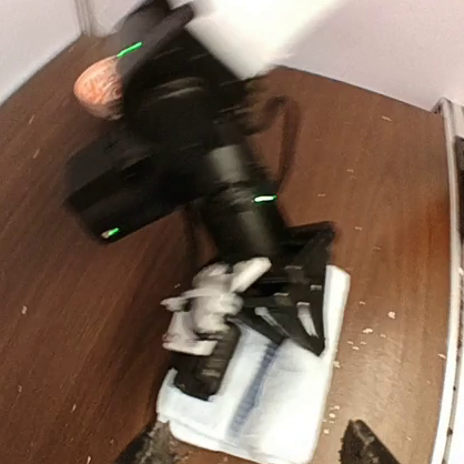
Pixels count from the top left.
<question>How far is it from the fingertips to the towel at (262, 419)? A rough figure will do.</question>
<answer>The towel is located 0.20 m from the end effector's fingertips.</answer>
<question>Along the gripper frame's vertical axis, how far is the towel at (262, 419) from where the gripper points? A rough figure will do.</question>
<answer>The TCP, moving up or down in the gripper's own frame to center on the towel at (262, 419), needs to go 0.15 m down.</answer>
